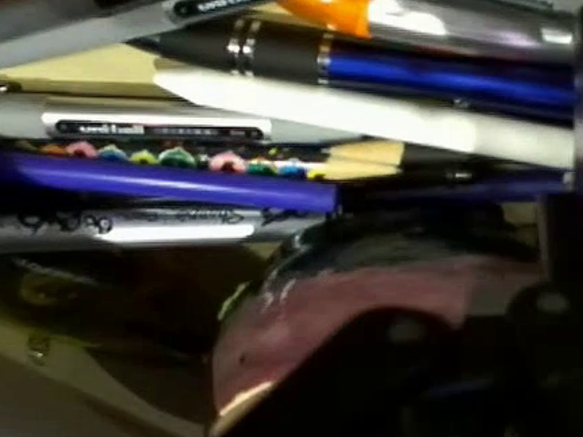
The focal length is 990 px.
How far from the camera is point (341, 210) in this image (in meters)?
0.26

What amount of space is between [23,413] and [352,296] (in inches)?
3.21

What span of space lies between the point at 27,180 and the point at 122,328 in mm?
65

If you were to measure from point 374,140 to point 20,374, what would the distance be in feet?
0.38

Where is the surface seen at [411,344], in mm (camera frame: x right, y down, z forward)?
(14, 15, 117)

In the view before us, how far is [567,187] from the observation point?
241 millimetres

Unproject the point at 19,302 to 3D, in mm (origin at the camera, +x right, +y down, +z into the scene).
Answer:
(-70, 22, 289)

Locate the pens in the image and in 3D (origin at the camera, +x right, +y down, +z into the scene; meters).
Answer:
(386,117), at (0.022, -0.024, 0.233)

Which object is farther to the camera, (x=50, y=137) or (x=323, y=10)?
(x=50, y=137)

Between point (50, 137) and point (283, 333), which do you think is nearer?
point (283, 333)

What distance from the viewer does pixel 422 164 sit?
0.25 metres

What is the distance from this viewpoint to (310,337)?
22.9 cm

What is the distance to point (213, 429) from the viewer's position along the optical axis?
0.817 feet

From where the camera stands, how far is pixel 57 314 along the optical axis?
0.29m

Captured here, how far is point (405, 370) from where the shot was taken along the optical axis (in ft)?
0.37

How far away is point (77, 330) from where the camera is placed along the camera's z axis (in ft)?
0.99

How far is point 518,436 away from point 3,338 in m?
0.21

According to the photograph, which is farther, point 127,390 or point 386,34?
point 127,390
